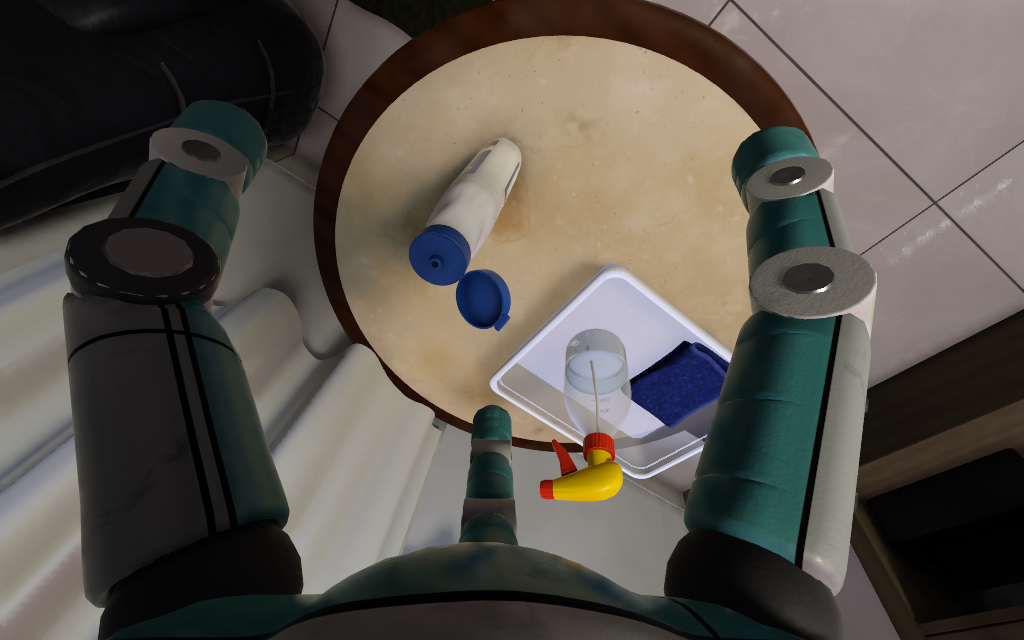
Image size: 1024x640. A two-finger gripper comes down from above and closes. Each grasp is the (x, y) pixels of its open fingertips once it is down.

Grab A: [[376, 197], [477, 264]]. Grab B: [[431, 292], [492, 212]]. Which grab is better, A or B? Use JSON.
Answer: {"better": "B", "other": "finger_hits_object"}

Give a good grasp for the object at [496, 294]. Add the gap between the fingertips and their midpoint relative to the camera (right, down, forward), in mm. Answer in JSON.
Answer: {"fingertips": [[448, 291], [489, 232]], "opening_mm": 60, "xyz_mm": [-32, -41, 286]}

